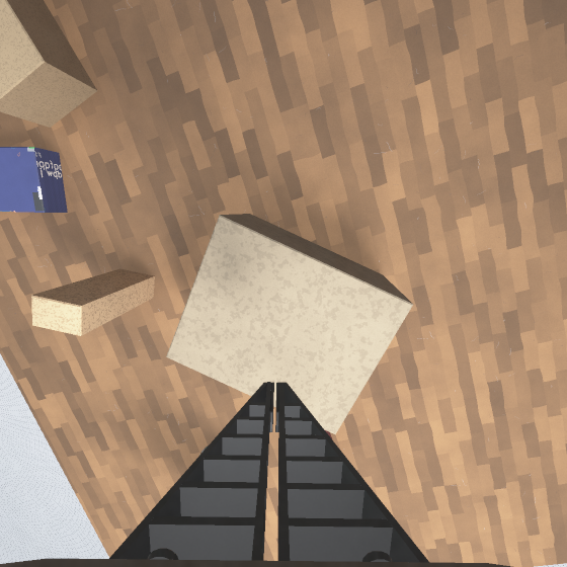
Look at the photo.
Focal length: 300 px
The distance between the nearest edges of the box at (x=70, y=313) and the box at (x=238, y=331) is 5.4 centimetres.
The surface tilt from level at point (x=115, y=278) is 90 deg.
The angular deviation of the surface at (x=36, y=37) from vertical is 0 deg.
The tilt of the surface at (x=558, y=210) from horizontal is 0 deg.
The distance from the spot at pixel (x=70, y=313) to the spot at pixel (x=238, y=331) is 10.6 centimetres.
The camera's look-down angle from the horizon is 75 deg.
